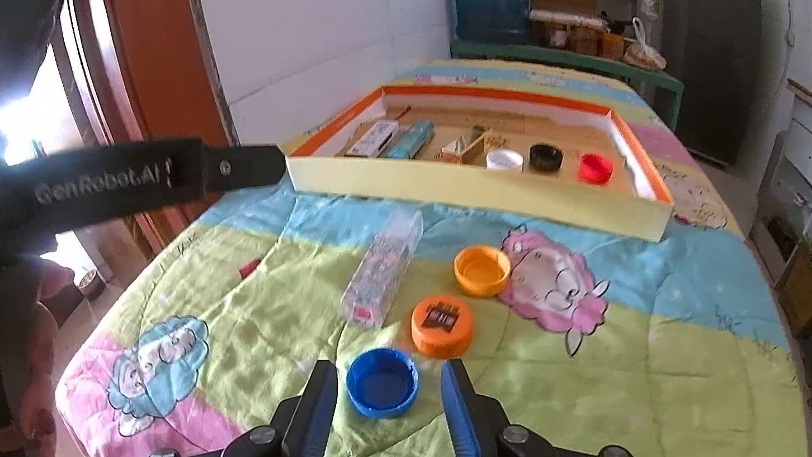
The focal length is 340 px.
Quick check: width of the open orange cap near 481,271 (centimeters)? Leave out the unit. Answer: 3.2
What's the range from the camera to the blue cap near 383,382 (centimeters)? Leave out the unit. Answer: 14.9
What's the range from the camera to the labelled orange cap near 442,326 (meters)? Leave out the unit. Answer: 0.157
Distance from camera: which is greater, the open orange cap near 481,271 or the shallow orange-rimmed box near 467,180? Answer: shallow orange-rimmed box
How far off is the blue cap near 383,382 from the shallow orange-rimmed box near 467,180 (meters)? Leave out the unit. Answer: 0.146
